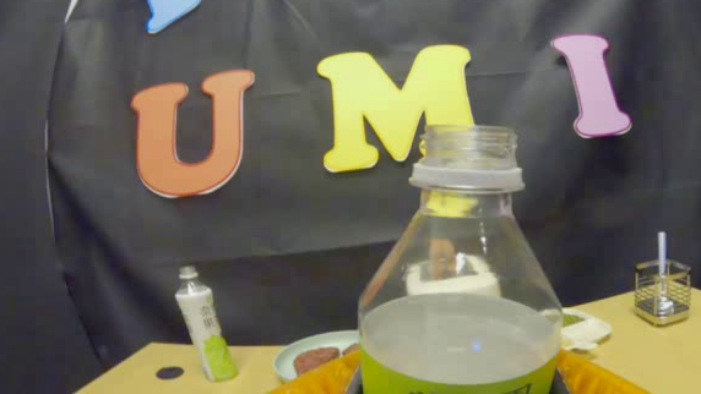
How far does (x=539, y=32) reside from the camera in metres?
0.795

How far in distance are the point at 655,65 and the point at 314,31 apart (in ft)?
2.885

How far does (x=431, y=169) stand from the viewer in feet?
0.344

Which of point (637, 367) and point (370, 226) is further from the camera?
point (370, 226)

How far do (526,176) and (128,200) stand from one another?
0.890 metres

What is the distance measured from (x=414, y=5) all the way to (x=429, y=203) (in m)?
0.893

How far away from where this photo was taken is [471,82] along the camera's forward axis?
0.801 metres

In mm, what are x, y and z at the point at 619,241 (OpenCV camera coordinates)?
(606, 122, 747)

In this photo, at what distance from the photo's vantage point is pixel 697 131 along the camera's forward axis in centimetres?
72.2

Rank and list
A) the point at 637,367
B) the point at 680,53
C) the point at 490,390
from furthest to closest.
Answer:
the point at 680,53, the point at 637,367, the point at 490,390

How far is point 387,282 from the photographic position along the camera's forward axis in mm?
110

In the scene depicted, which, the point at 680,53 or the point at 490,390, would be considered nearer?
the point at 490,390

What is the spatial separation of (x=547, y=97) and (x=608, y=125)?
173mm

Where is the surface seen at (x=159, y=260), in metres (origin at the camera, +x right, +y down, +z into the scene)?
(-0.431, 0.152, 0.787)

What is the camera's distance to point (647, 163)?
0.748 meters

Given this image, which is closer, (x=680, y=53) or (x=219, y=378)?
(x=219, y=378)

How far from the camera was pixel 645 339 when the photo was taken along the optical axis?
0.433 meters

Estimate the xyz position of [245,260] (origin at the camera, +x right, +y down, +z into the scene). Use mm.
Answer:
(-222, 145, 789)

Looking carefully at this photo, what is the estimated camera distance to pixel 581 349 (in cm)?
45.5

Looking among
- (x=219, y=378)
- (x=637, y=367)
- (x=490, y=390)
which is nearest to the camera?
(x=490, y=390)

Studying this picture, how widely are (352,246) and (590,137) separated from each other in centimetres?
59.6

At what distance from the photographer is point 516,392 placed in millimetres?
87

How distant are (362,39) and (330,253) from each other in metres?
0.535
